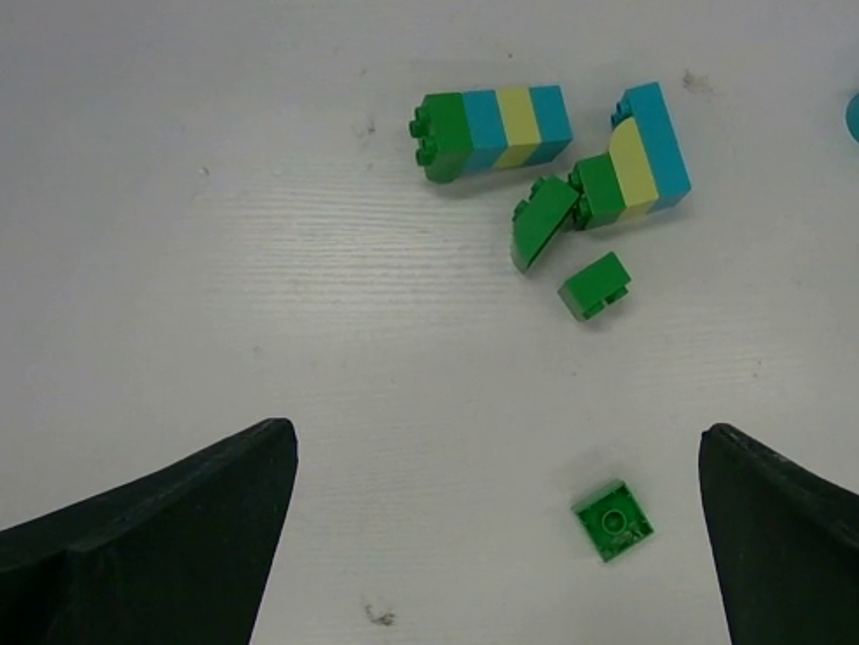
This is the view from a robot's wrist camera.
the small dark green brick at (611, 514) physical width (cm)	3.1
